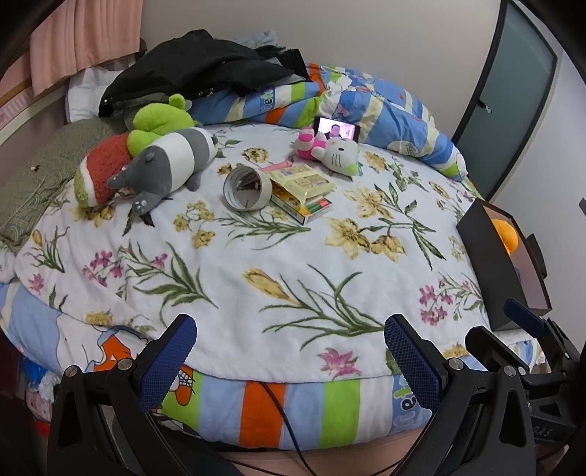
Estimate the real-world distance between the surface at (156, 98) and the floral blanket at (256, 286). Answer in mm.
574 millimetres.
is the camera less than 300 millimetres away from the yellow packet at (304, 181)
No.
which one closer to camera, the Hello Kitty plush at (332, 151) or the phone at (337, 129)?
The Hello Kitty plush.
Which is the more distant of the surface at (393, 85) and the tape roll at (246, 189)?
The surface at (393, 85).
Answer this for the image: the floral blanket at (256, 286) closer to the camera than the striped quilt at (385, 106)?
Yes.
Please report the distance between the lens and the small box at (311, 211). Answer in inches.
16.2 inches.
